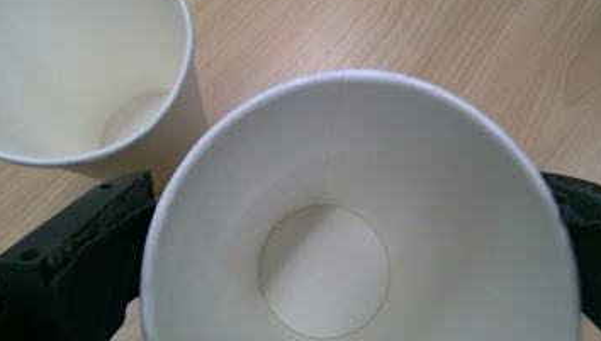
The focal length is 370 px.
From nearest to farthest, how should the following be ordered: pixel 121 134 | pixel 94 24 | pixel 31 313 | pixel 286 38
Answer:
pixel 31 313 < pixel 94 24 < pixel 121 134 < pixel 286 38

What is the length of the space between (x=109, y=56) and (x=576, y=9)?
0.27m

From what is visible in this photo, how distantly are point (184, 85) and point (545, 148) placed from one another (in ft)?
0.64

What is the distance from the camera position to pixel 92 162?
0.10 meters

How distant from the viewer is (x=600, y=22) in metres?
0.23

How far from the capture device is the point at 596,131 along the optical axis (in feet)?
0.68

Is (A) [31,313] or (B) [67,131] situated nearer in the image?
(A) [31,313]

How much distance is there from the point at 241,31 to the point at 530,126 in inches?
6.76

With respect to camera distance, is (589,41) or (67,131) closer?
(67,131)

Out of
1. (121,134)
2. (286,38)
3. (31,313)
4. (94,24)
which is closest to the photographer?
(31,313)

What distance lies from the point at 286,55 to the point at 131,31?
87mm

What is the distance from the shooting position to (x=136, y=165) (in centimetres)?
11.4

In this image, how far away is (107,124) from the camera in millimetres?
192

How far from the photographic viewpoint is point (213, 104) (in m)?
0.20

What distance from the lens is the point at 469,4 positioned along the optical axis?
0.23 m

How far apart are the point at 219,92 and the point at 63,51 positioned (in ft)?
0.25

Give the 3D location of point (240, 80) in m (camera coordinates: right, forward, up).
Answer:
(-0.033, 0.203, 0.049)

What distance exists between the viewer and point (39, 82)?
0.441ft

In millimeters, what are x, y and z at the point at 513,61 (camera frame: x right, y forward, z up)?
(125, 216, 64)

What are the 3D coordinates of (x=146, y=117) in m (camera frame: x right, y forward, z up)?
(-0.081, 0.194, 0.028)

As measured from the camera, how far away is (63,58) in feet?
0.46

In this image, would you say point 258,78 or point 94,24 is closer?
point 94,24

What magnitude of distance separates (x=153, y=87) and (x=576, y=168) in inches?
9.12
